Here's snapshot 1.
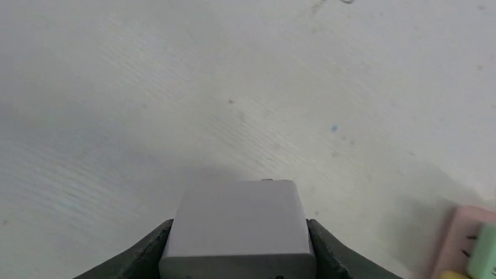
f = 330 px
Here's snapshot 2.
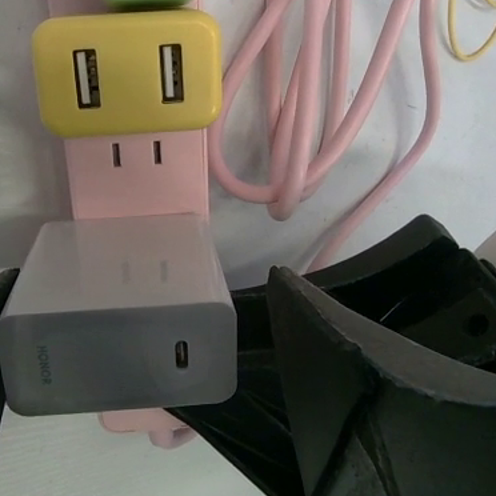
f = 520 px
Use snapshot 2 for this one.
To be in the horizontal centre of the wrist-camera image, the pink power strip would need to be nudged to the right.
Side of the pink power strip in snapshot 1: right.
